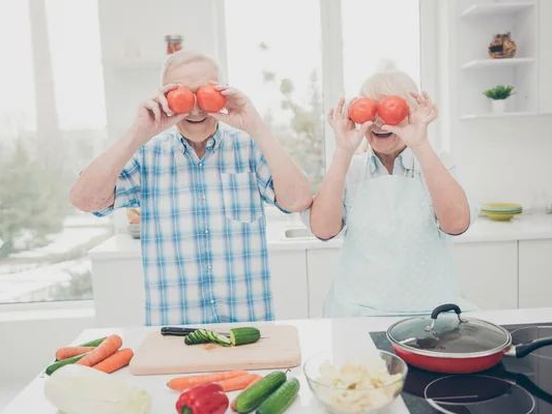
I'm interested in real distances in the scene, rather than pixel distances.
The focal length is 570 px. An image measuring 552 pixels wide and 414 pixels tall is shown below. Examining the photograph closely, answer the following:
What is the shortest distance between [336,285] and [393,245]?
0.75 feet

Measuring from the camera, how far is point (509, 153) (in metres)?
3.56

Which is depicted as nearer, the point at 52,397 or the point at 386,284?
the point at 52,397

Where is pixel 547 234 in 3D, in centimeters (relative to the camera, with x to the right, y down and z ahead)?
(137, 14, 284)

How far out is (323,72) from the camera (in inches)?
143

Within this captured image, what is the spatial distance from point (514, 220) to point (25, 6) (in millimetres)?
3259

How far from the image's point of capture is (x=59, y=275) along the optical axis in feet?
12.3

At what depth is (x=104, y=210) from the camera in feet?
5.79

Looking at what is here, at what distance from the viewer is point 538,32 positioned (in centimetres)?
315

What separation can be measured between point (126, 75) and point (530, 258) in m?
2.54

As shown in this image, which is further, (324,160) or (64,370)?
(324,160)

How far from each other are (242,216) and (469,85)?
7.35 ft

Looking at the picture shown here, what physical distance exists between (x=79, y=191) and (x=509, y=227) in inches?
90.5

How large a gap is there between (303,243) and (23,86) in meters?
2.13

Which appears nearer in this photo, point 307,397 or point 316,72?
point 307,397

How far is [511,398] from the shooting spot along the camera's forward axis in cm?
105

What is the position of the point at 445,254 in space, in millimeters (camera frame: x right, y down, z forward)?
(526, 146, 1748)

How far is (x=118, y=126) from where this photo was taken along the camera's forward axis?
3.52 m

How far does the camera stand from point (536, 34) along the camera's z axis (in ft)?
10.4

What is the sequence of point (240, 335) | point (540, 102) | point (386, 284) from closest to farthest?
point (240, 335) < point (386, 284) < point (540, 102)

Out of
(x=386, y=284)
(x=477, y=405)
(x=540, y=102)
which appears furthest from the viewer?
(x=540, y=102)

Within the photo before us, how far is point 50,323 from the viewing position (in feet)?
11.2

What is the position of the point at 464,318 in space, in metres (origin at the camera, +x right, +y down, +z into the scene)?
(0.44, 0.26, 1.32)
